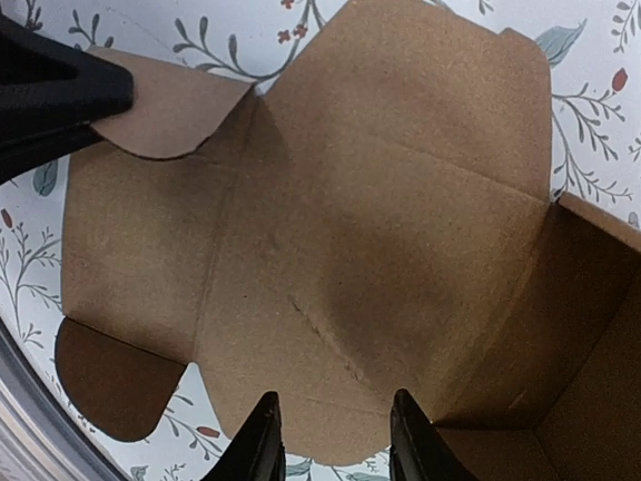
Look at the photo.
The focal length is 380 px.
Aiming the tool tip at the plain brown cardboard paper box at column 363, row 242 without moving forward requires 9 mm right and 29 mm up.
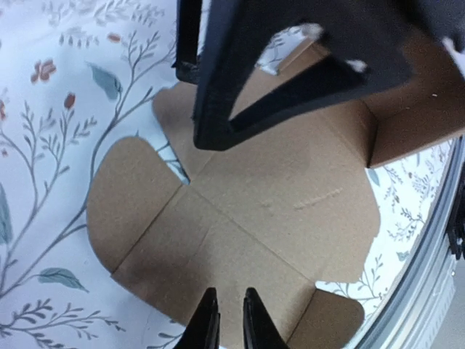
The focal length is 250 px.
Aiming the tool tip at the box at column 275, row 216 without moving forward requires 25 mm right and 3 mm up.
